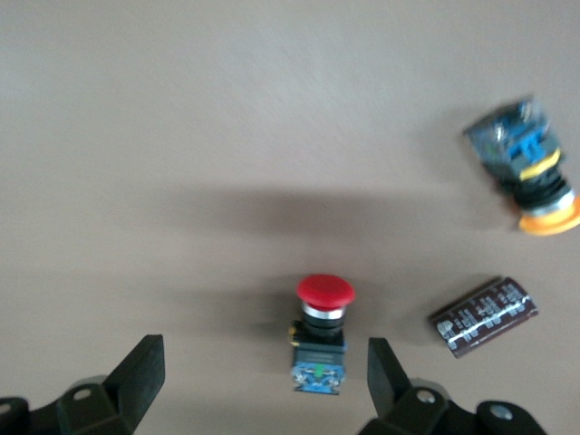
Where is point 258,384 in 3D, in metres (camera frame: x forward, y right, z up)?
(0.276, -0.027, -0.131)

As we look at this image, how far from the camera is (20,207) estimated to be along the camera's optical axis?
0.842 feet

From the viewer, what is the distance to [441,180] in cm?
23.7

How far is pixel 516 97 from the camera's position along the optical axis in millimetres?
224

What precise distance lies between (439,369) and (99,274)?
268 millimetres

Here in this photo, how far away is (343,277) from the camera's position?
0.255 meters

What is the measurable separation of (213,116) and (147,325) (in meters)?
0.167

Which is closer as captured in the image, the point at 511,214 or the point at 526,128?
the point at 526,128

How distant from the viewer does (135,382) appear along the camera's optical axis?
12.3 centimetres

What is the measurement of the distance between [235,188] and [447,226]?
0.150 metres

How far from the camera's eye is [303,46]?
224 millimetres

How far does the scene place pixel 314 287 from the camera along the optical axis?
233 millimetres

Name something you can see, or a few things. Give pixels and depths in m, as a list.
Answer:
- brown cylinder (484, 316): 0.228 m
- button (323, 330): 0.228 m

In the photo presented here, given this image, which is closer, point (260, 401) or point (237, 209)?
point (237, 209)

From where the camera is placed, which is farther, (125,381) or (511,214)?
(511,214)

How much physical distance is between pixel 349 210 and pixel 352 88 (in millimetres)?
81

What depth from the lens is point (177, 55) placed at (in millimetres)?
229

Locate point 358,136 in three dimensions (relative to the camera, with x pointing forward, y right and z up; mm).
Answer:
(234, 44, 55)
